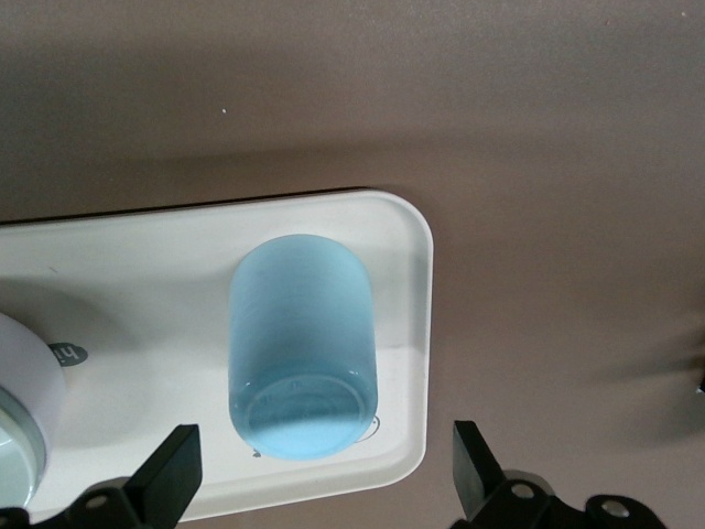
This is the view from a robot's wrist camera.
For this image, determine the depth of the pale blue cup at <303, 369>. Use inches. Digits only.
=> 5.6
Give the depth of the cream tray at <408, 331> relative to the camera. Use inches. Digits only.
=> 10.0
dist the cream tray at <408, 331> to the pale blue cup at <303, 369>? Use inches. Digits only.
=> 4.8
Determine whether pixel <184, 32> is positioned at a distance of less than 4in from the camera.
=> no
